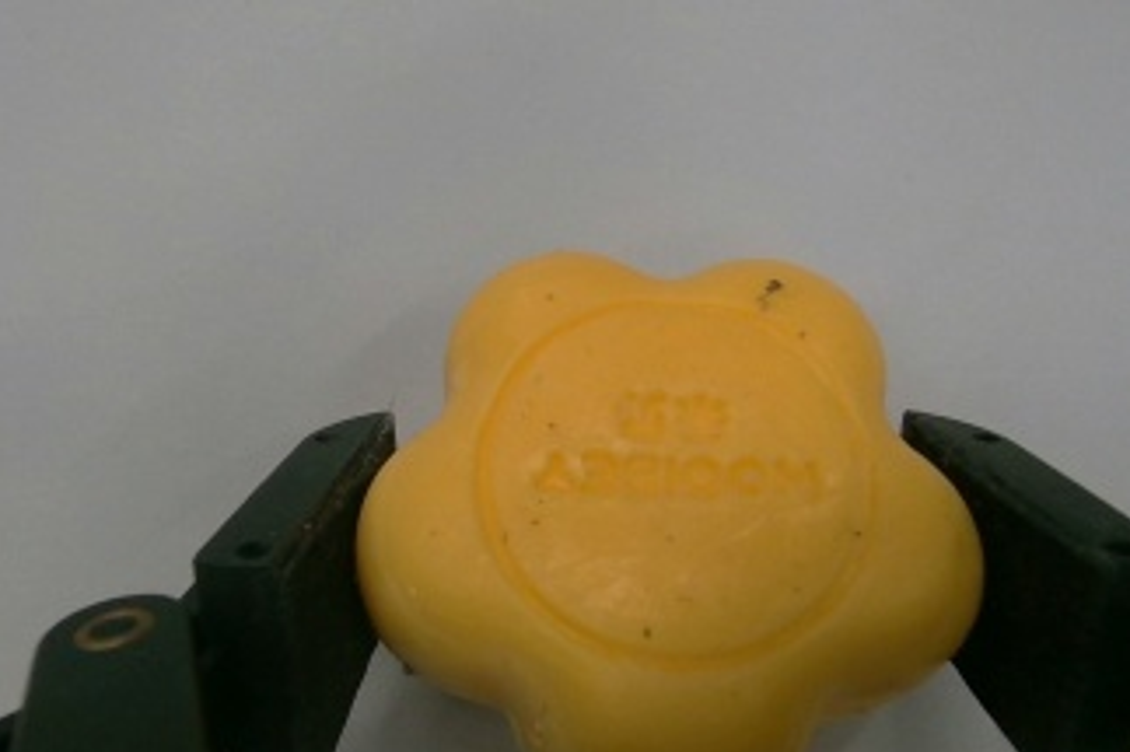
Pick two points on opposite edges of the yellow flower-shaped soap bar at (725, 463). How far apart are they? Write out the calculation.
Actual size ~ 5.3 cm
Endpoints: (451, 689), (876, 341)
Size in pixels = sqrt((876 - 451)**2 + (689 - 341)**2) = 549 px
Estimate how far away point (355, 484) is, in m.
0.080
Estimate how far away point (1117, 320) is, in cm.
12.0
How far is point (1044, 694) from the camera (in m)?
0.071
